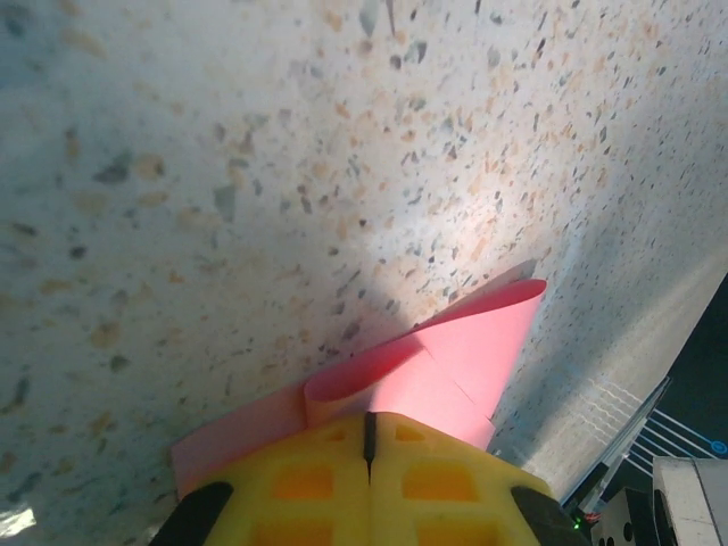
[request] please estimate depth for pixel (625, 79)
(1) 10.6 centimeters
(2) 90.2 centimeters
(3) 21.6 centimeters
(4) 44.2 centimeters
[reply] (1)
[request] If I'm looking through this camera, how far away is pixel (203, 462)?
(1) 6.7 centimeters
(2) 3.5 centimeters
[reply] (1)
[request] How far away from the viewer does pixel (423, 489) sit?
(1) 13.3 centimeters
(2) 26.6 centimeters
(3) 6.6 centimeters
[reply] (3)
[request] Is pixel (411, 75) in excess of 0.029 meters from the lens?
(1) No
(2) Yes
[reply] (2)
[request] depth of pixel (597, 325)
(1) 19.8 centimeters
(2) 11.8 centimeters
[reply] (1)
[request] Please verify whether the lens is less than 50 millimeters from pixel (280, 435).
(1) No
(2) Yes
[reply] (1)
